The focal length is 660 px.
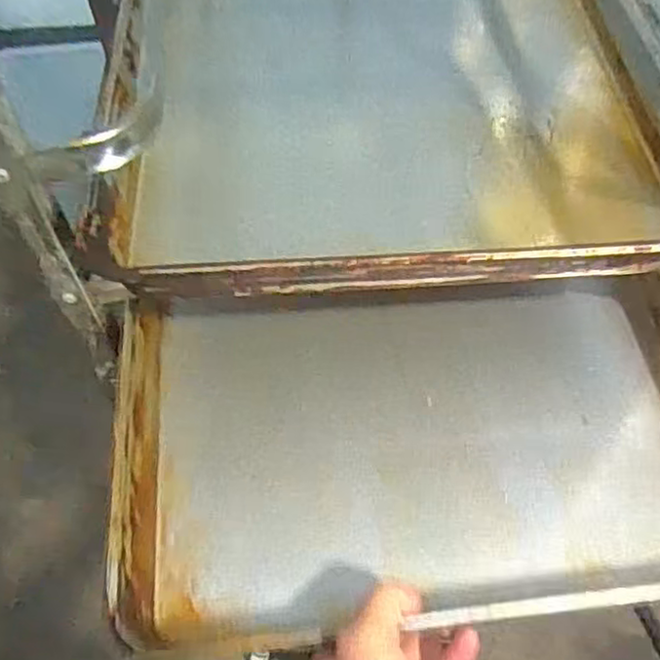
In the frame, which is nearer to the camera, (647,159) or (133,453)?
(133,453)

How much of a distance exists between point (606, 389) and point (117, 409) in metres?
0.35

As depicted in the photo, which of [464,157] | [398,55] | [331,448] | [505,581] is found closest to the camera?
[505,581]

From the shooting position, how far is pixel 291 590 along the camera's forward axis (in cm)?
40.1

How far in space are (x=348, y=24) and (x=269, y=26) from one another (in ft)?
0.23

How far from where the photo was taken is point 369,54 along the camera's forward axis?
1.966 ft

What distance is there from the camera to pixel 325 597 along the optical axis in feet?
1.31

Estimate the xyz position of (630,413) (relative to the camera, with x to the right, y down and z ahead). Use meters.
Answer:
(0.225, 0.064, 0.478)

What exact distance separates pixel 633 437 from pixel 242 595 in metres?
0.29

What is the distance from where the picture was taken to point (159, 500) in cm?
43.4

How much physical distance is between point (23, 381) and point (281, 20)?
5.370 ft

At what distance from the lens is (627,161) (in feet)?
1.60

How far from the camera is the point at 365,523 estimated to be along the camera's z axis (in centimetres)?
42.4

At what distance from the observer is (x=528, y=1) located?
62.0 cm

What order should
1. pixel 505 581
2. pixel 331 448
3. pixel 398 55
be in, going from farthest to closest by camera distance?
pixel 398 55 > pixel 331 448 > pixel 505 581

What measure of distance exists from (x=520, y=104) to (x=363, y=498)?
328 mm

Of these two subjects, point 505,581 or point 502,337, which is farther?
point 502,337

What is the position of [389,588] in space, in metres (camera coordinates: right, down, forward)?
(0.032, 0.139, 0.339)

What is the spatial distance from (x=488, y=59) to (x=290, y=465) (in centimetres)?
37.3

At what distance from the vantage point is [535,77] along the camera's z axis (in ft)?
1.82

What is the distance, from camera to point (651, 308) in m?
0.50

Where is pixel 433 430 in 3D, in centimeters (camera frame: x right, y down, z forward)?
(7.5, 7.4, 46.6)

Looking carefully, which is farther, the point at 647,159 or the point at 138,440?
the point at 647,159
